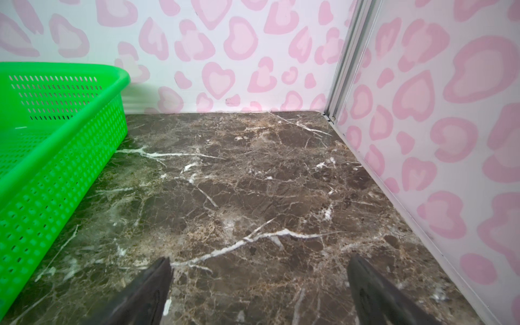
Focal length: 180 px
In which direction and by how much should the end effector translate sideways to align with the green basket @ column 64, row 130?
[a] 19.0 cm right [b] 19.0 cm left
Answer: [b]
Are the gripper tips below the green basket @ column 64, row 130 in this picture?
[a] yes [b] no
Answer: [a]
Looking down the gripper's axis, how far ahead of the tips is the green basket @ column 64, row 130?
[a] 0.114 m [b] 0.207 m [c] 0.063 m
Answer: [a]
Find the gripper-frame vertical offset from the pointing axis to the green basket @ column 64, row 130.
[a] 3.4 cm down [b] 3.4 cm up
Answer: [b]
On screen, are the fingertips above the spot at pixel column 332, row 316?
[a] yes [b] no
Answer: [a]
